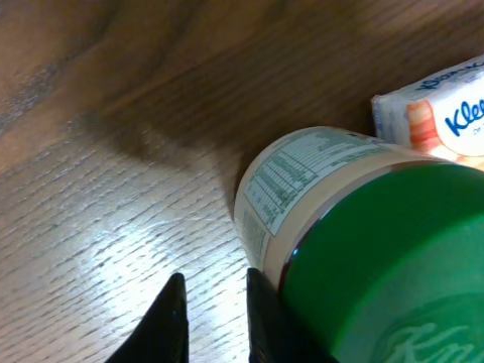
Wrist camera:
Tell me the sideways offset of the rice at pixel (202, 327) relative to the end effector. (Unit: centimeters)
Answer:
Rice not visible
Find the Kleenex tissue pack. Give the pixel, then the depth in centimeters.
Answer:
(459, 112), 10.6 centimeters
